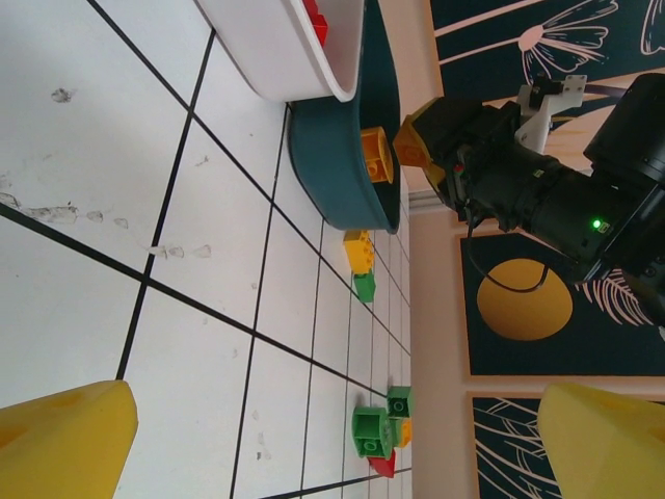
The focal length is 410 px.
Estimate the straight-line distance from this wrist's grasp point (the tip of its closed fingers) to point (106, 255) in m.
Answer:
0.124

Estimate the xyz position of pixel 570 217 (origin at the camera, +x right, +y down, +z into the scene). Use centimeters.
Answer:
(16.7, -2.4, 28.3)

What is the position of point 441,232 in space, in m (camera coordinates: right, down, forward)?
(0.258, -0.046, 0.960)

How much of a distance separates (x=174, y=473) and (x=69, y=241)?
0.118m

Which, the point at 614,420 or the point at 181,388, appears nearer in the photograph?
the point at 614,420

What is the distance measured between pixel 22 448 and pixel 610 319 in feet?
3.027

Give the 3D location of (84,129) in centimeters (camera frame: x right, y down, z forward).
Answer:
(-9.9, -4.9, 16.4)

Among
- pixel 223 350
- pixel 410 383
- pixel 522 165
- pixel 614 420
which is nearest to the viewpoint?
pixel 614 420

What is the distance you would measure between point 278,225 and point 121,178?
151 mm

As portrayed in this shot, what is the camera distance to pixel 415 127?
0.352 m

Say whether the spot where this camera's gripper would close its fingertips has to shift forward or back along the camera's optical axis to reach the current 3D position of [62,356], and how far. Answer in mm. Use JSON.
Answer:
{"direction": "forward", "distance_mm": 53}

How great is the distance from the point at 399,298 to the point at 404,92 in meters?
0.369

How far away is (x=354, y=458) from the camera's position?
441 mm

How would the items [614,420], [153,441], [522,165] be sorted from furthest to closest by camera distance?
[522,165] > [153,441] > [614,420]

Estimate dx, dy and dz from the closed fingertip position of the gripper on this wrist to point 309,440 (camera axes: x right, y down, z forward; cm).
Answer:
(-1.9, 12.1, 24.3)

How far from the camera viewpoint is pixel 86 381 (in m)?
0.155

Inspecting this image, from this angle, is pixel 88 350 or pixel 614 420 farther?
pixel 88 350

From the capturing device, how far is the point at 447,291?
0.891m

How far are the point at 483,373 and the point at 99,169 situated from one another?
2.598 feet

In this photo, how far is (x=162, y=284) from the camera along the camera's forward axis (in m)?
0.197

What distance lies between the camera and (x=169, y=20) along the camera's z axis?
0.217 m

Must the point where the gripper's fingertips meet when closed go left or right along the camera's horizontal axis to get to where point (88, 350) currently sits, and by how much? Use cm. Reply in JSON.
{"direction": "left", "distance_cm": 9.4}

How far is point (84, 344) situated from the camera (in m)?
0.156

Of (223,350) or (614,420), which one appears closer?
(614,420)

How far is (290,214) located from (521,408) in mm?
652

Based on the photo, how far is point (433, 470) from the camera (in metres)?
0.752

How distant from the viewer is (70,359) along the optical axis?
0.149 metres
